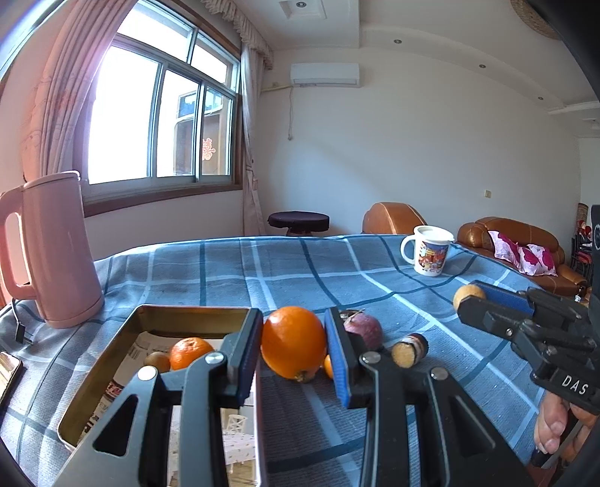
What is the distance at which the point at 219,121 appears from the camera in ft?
6.315

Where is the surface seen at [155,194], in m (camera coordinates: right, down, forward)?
(-0.849, -0.382, 1.197)

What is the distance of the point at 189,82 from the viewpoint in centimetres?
130.3

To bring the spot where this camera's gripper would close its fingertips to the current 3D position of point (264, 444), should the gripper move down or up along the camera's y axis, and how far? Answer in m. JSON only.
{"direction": "down", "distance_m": 0.110}

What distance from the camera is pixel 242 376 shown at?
7.1 centimetres

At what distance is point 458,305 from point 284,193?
2.584 metres

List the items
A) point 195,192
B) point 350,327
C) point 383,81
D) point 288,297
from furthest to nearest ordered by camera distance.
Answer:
1. point 383,81
2. point 195,192
3. point 288,297
4. point 350,327

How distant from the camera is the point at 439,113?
184.4 centimetres

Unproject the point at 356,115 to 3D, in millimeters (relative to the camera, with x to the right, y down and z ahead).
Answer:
(690, -1552, 2112)

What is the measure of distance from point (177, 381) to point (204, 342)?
0.488 ft

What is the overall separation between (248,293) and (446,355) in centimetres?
30.1

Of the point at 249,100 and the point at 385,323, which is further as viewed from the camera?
the point at 249,100

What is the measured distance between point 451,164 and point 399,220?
1551 mm

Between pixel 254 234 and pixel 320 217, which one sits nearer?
pixel 320 217

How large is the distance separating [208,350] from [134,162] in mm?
1411

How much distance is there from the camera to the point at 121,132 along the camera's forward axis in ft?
2.924

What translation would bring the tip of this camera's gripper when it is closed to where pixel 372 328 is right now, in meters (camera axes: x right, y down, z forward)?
(0.081, 0.039, 0.085)

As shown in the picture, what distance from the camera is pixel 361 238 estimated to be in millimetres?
521

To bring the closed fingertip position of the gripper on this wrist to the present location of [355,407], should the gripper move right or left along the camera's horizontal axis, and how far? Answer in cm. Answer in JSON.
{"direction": "right", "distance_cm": 2.2}

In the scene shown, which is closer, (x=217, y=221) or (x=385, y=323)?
(x=385, y=323)

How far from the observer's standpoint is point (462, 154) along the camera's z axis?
191.9 cm

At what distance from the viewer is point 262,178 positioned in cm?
257.3

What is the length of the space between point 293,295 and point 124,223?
113.0 cm

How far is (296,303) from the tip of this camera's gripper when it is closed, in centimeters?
21.3

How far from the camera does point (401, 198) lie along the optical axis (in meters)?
2.288

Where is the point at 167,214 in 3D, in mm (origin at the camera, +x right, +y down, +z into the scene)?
(-830, -277, 1333)

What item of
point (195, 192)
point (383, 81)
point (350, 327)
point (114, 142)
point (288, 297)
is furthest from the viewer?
point (383, 81)
